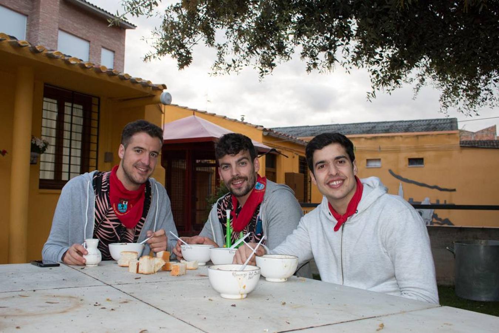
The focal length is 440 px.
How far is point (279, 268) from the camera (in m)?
1.943
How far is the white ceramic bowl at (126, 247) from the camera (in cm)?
249.2
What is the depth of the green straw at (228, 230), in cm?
301.8
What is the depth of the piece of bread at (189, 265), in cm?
228.9
